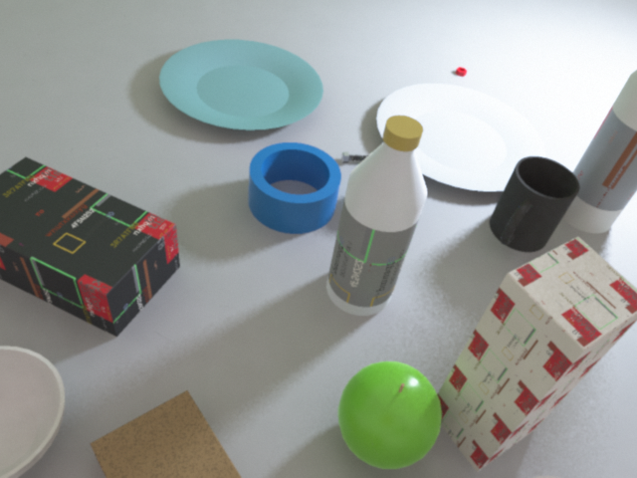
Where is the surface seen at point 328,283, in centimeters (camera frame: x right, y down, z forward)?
(1.1, 4.5, 56.5)

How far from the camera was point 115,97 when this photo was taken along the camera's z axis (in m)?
0.751

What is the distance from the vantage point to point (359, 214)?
0.466 m

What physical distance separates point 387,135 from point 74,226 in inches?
11.45

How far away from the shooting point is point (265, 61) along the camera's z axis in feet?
2.756

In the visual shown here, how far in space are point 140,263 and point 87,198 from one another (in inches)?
3.66

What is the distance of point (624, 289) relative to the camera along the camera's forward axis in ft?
1.168

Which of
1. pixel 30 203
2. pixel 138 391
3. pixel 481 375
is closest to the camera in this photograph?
pixel 481 375

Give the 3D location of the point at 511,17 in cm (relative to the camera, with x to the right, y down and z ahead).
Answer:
(38.3, -44.0, 108.6)

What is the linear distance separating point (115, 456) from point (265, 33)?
70.3 centimetres

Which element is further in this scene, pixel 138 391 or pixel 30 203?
pixel 30 203

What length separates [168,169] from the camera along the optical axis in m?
0.669

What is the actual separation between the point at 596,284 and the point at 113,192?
1.642 feet

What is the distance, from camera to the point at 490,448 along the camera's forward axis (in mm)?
435

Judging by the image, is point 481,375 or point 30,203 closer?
point 481,375

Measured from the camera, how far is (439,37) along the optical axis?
987 millimetres

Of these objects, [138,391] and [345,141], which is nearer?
[138,391]

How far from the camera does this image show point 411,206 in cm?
45.6

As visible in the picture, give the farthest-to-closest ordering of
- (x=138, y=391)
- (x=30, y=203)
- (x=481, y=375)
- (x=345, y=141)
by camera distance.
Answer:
1. (x=345, y=141)
2. (x=30, y=203)
3. (x=138, y=391)
4. (x=481, y=375)

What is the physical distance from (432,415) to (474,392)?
0.038m

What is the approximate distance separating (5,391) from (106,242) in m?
0.141

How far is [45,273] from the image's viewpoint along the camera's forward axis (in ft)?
1.603

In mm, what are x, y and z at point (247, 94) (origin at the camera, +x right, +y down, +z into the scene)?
(-99, -202, 786)
